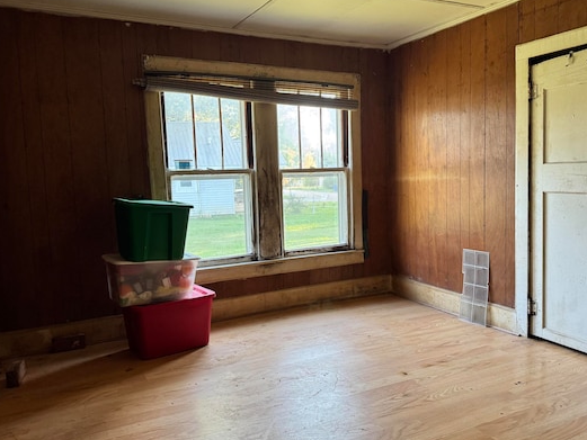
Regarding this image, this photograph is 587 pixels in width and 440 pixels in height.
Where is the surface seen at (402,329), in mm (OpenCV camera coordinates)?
(866, 865, 3836)

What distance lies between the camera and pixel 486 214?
3.83 meters

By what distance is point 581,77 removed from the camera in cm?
302

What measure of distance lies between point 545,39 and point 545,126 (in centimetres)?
58

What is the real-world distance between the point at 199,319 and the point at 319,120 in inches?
83.8

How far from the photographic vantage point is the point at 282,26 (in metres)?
4.07

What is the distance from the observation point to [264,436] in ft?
7.75

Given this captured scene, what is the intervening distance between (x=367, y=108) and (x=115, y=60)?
229 centimetres

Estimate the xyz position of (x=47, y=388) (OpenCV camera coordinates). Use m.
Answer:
(-1.47, 1.01, 3.02)

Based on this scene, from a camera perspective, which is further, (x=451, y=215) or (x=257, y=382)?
(x=451, y=215)

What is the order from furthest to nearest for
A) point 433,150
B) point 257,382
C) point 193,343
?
point 433,150 > point 193,343 > point 257,382

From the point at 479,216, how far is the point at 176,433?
2.76 meters

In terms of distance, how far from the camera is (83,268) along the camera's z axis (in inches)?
148

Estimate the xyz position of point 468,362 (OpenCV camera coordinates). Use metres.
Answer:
(1.13, 0.93, 3.12)

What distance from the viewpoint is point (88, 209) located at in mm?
3727

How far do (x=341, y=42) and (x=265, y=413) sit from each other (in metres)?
3.35

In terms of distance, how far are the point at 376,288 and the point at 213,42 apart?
2.77m

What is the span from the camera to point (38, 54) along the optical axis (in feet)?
11.6

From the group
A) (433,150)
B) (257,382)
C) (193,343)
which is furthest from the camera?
(433,150)

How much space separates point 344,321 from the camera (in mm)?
4094

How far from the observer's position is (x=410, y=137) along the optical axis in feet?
15.1
